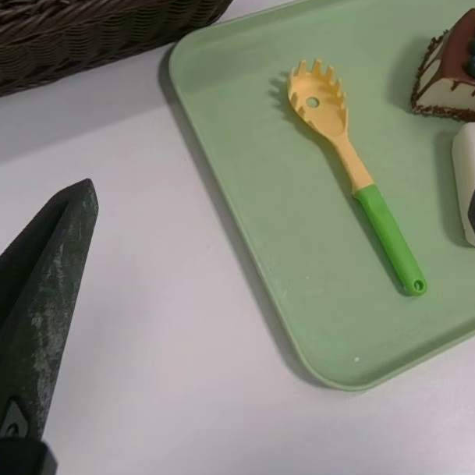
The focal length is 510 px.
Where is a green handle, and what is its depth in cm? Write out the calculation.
Position in the image: (370, 196)
Edges: (364, 187), (422, 294)
Size in the image = sqrt((422 - 364)^2 + (294 - 187)^2) = 122 px
Real size: about 7.7 cm
Depth = focal length * real size / size in the image = 510 * 7.7 / 122 = 32.2 cm
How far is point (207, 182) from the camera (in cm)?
33.6
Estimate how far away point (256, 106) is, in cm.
35.6
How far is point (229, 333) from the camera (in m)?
0.304
